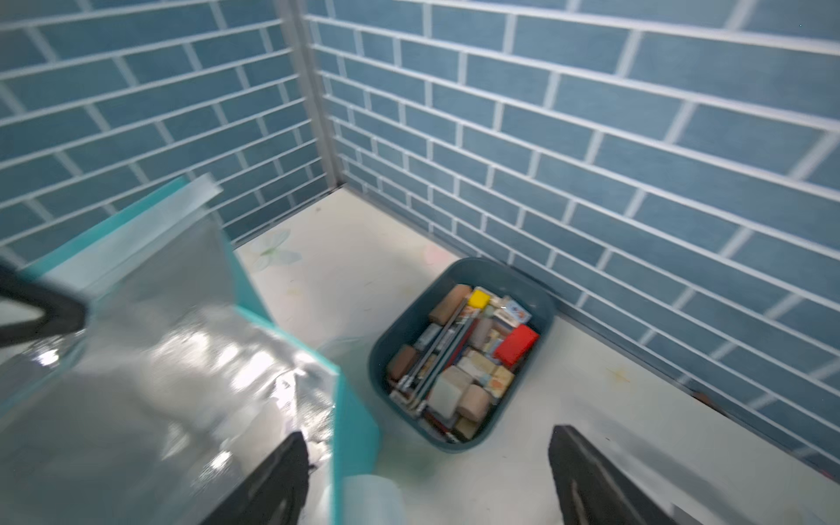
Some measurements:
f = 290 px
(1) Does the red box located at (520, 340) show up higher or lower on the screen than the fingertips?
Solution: higher
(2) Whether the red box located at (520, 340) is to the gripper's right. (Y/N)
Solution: Y
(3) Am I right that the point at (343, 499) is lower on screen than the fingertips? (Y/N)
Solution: Y
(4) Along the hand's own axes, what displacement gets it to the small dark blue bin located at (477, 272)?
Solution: 82 millimetres to the right, then 126 millimetres down, then 365 millimetres forward
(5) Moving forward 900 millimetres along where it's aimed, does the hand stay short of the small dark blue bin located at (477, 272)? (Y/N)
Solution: N
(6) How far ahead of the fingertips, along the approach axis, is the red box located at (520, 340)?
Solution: approximately 267 millimetres
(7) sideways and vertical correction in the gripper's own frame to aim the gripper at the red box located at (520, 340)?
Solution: 132 millimetres to the right, then 175 millimetres down
